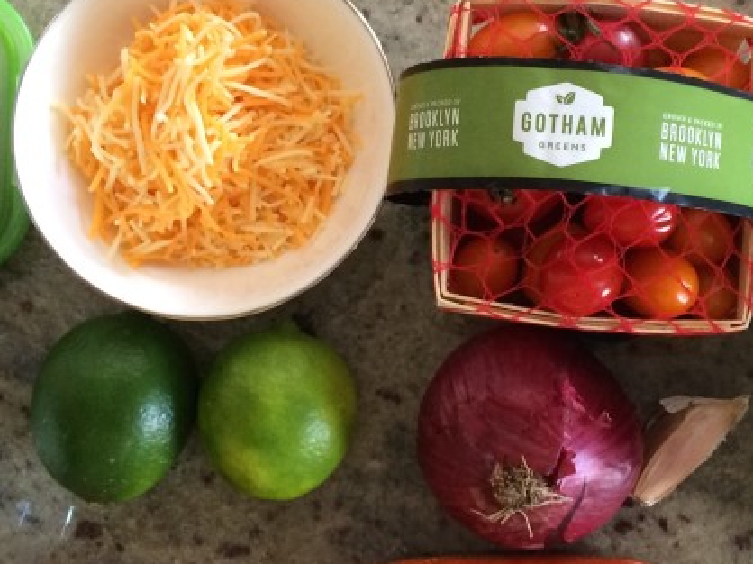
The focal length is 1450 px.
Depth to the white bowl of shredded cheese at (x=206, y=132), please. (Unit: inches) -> 19.1 inches
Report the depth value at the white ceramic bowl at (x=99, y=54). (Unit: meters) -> 0.514 meters
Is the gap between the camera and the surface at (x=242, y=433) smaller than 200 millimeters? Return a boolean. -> false
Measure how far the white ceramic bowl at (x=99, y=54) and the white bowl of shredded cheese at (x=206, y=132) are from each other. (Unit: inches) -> 2.4 inches
